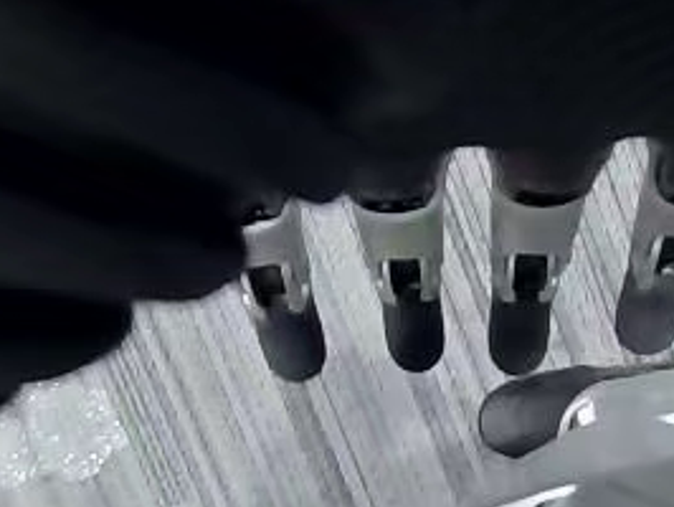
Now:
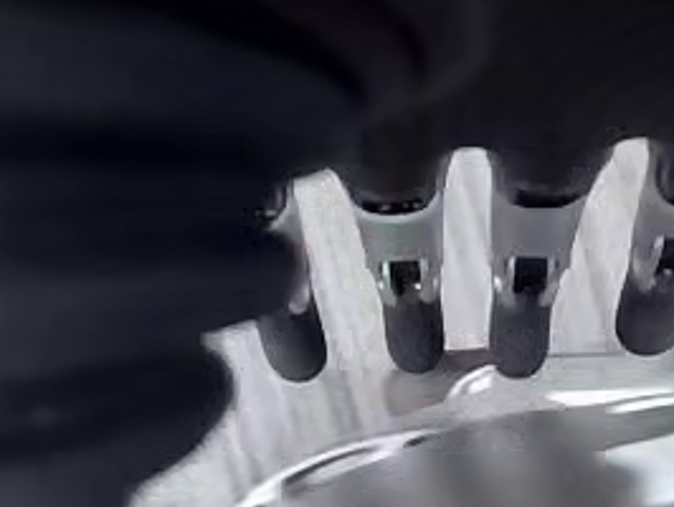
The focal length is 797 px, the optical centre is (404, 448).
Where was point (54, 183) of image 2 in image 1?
on the gripper
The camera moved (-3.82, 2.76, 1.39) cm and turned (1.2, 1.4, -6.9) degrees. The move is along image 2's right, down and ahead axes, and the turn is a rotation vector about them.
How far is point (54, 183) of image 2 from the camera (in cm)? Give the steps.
Same point in image 1: it moves with the camera, so can't triangulate
Estimated depth ≈ 5.2 cm
